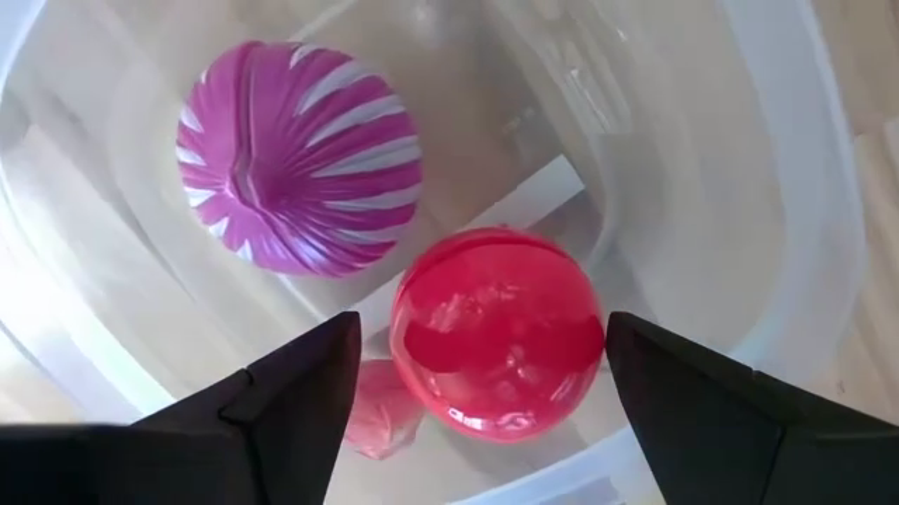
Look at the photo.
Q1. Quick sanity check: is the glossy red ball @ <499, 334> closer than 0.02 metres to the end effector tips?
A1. yes

